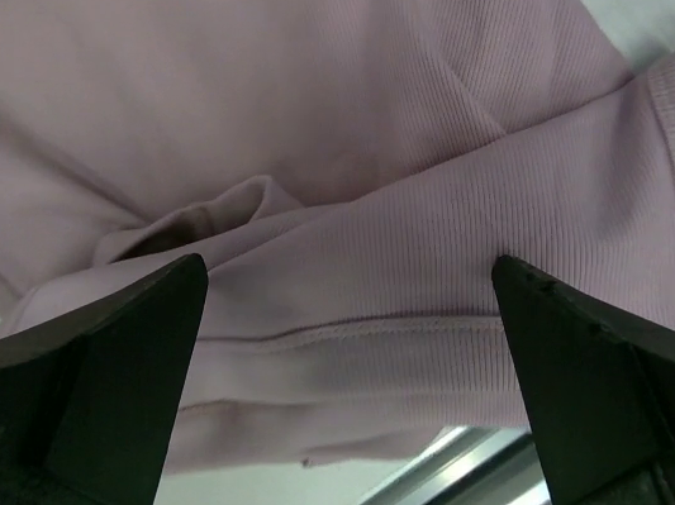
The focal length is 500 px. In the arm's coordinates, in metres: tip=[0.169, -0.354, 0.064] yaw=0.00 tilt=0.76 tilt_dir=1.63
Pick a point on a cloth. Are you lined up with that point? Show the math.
Cloth: at (351, 101)
Spot straight below the gripper: (354, 269)
Gap right in the image ≈ -0.005 m
Gap up in the image ≈ 0.056 m
Image right, in the arm's axes = (cos(yaw), sin(yaw)) = (cos(0.00), sin(0.00)) = (1.000, 0.000)
Image up, in the arm's axes = (-sin(yaw), cos(yaw)) = (0.000, 1.000)
Move = gap right × image right + gap up × image up = -0.005 × (1.000, 0.000) + 0.056 × (0.000, 1.000) = (-0.005, 0.056) m
Goal = tip + move = (0.169, -0.354) + (-0.005, 0.056) = (0.164, -0.298) m
Distance to move = √((-0.005)² + 0.056²) = 0.056 m
Lined up (within 0.02 m)? 0.056 ≥ 0.02, so no
